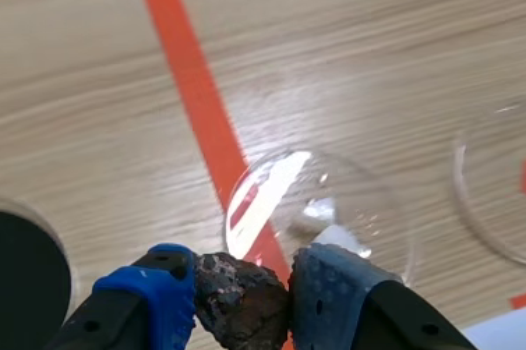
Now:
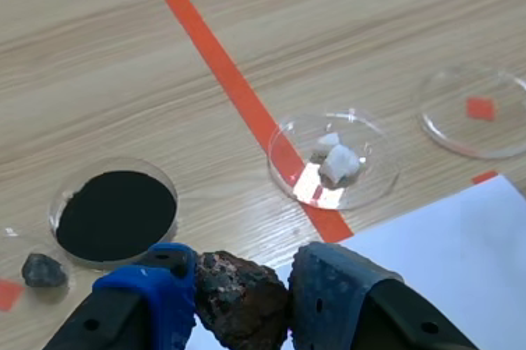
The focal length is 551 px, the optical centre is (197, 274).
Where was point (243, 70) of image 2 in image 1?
[209, 53]
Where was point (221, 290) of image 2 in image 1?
moved
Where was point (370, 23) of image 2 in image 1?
[407, 0]
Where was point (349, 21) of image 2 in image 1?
out of view
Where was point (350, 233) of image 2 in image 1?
out of view
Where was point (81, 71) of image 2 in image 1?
out of view
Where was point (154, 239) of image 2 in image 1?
[29, 347]
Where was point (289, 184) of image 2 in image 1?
hidden
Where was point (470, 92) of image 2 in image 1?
out of view
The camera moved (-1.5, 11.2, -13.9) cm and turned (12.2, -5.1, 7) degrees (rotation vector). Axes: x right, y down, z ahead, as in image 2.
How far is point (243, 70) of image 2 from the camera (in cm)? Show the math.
Match in image 1: (209, 53)
Lens distortion: small
With the camera's turn undone = (209, 53) rotated by (-12.2, 5.1, -7) degrees = (237, 177)
Parallax in y = 177 − 70 = 107 px
Pixels from centre = 177 − 274 = -97 px
Depth = (focal length × move down − pixels from centre × move ahead) ÷ parallax = (551 × 11.2 − (-97) × (-13.9)) ÷ 107 = (6171.2 − 1348.3) ÷ 107 = 4822.9 ÷ 107 = 45.1 cm
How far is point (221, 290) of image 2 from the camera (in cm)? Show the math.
Match in image 1: it moved, so can't triangulate
Estimated depth ≈ 14.7 cm
